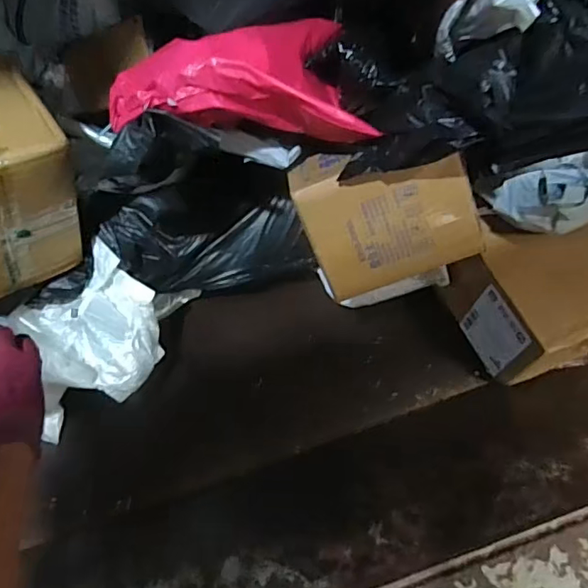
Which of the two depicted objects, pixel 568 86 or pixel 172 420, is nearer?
pixel 568 86

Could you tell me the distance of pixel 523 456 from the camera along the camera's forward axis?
59.8 cm

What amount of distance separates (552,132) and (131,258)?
0.47m

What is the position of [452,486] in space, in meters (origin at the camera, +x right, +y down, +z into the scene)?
(0.153, 0.187, 0.574)

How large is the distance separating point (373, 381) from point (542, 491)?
22.3cm

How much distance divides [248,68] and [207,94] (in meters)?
0.04

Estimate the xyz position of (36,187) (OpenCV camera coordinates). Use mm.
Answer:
(-262, -108, 516)

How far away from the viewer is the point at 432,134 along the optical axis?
44.1 cm

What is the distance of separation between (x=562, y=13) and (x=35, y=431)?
58.4 centimetres

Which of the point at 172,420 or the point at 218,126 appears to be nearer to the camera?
the point at 218,126

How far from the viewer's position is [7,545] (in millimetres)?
404

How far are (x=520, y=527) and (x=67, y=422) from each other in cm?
51.0

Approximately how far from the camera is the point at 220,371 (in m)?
0.72

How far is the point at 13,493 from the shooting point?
42.8 cm

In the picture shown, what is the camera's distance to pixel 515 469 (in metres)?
0.58

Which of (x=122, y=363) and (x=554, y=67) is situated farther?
(x=122, y=363)

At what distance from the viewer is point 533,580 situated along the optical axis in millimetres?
505

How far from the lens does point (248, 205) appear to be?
67.4 cm

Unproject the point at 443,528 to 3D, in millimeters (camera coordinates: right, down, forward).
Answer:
(133, 212, 534)

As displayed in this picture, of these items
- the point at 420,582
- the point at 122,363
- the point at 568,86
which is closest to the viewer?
the point at 568,86

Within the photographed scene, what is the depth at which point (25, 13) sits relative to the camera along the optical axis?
595 mm

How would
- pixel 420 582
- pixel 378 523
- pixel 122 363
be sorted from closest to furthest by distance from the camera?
pixel 420 582, pixel 378 523, pixel 122 363

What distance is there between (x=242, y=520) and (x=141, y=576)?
0.11 metres
